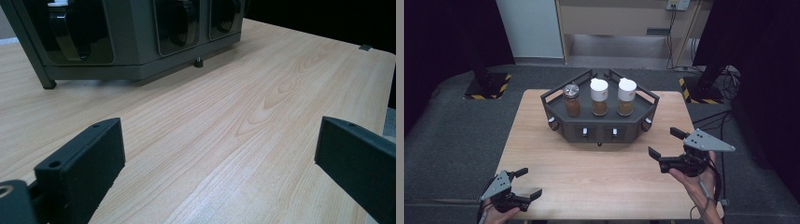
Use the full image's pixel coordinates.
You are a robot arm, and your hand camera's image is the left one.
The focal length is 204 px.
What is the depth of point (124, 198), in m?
0.169
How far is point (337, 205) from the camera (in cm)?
17.7
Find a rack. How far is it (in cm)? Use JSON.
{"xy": [134, 50], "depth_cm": 27.1}
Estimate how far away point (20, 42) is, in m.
0.253
